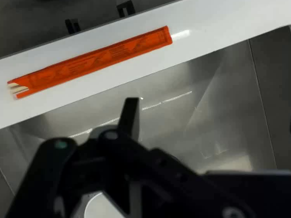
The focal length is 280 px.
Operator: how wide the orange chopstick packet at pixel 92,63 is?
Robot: 2.6 cm
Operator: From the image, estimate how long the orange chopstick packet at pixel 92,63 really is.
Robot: 22.2 cm
